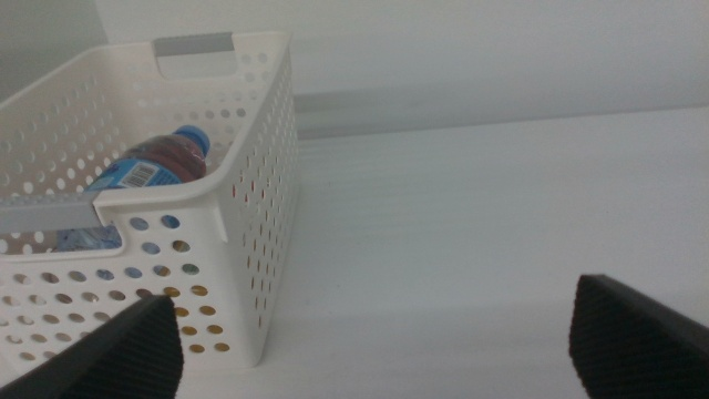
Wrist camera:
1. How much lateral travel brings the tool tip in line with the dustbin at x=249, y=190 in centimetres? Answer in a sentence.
Lining my fingers up with the dustbin at x=249, y=190 takes a sideways move of 6.3 cm to the left.
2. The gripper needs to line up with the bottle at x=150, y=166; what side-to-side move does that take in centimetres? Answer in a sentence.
Compared with the fingertips, the bottle at x=150, y=166 sits off to the side by 13.4 cm to the left.
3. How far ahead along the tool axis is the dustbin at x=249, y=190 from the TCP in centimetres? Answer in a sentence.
The approach-axis offset between the TCP and the dustbin at x=249, y=190 is 16.3 cm.
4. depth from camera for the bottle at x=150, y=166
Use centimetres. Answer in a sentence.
The bottle at x=150, y=166 lies at roughly 32.0 cm from the camera.
